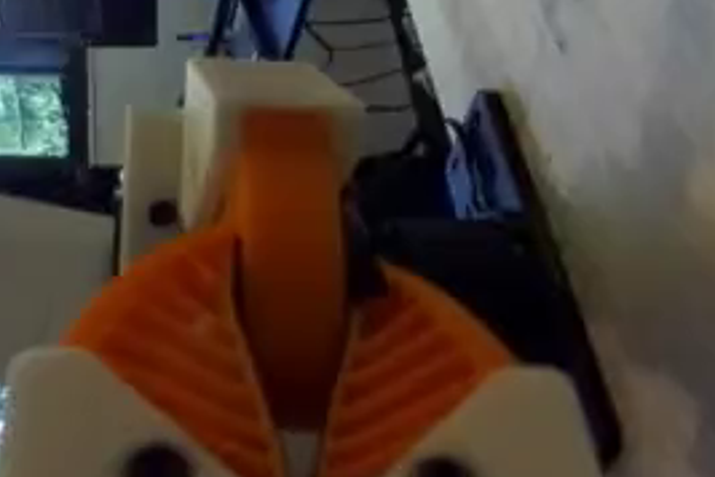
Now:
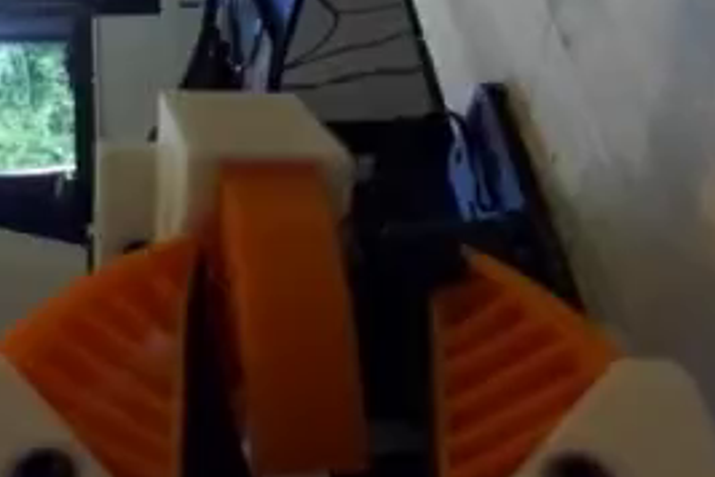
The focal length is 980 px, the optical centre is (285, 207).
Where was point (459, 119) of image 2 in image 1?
[456, 125]
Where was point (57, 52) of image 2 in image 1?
[49, 89]
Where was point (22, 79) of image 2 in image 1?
[13, 116]
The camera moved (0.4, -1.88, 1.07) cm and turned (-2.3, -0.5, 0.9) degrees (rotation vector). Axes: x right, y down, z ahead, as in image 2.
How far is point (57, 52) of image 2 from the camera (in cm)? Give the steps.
Match in image 1: (49, 89)
Lens distortion: small
With the camera's turn undone = (49, 89) rotated by (2.3, 0.5, -0.9) degrees = (55, 53)
Parallax in x = 55 − 57 = -2 px, too small to triangulate
Depth ≈ 381.4 cm
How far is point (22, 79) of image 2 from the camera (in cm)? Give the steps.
Match in image 1: (13, 116)
Lens distortion: small
With the camera's turn undone = (13, 116) rotated by (2.3, 0.5, -0.9) degrees = (19, 81)
Parallax in x = 19 − 22 = -3 px, too small to triangulate
Depth ≈ 375.7 cm
